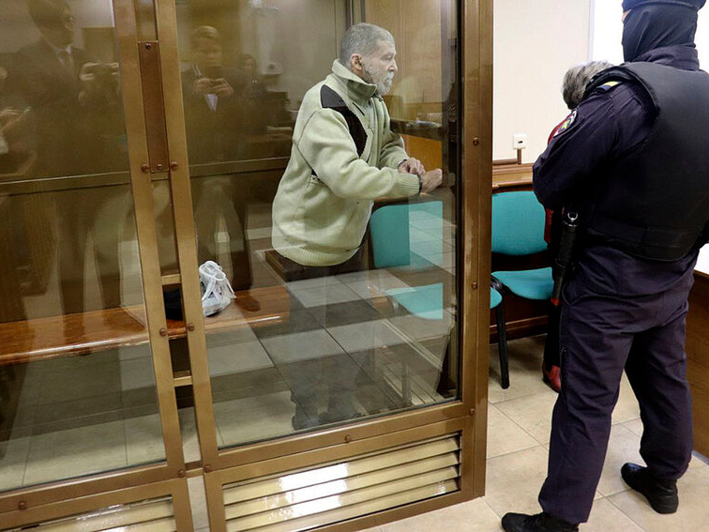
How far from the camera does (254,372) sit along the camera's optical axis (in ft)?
6.55

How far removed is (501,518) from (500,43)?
7.50ft

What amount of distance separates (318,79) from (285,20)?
0.17m

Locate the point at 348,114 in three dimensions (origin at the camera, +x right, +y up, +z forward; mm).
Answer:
(-17, 412, 1856)

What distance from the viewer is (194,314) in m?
1.80

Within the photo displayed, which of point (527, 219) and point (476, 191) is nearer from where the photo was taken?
point (476, 191)

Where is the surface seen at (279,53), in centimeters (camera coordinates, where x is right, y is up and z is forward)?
(-19, 55, 176)

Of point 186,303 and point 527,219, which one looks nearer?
point 186,303

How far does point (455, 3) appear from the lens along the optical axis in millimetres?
1855

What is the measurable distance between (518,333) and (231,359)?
1.99m

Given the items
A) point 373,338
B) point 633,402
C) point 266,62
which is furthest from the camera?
point 633,402

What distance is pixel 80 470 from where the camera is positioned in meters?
1.85

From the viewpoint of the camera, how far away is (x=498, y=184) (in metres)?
3.22

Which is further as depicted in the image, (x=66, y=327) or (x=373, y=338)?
(x=373, y=338)

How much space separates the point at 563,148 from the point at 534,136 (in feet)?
6.16

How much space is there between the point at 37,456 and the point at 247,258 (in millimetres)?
786

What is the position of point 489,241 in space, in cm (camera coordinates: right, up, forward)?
(40, 7, 204)

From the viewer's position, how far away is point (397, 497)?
218 centimetres

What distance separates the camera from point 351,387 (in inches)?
83.7

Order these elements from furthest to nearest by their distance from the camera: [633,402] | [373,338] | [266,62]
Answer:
[633,402] > [373,338] > [266,62]

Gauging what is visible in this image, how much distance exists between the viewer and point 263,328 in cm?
197

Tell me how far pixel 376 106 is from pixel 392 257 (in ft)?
1.48

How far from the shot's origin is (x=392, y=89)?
6.17 feet
